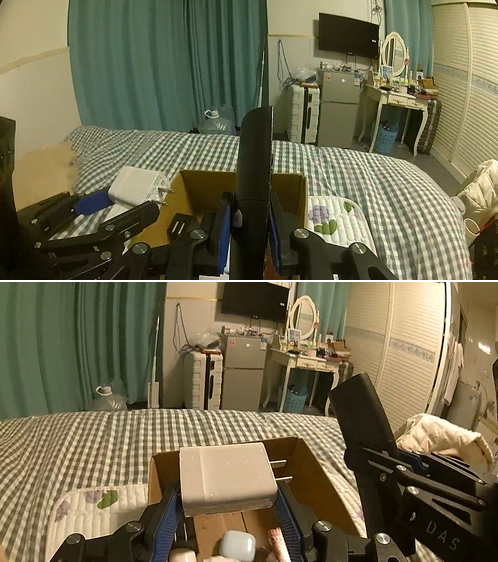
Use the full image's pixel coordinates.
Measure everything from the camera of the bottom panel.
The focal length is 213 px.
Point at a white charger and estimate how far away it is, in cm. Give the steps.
Location: (227, 477)
Edges: (180, 483), (273, 474)
Apparent size = sqrt((273 - 180)^2 + (483 - 474)^2) = 93 px
Physical size ≈ 5.0 cm
Distance from the camera = focal length * physical size / apparent size = 213 * 5.0 / 93 = 11.5 cm
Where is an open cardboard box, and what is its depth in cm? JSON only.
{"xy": [318, 472], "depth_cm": 26.6}
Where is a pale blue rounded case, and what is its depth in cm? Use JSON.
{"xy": [237, 546], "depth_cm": 25.6}
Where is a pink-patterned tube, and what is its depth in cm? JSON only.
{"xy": [280, 551], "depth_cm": 23.3}
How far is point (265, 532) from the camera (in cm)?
29.3
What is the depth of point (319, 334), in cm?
222.2
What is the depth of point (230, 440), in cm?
46.0
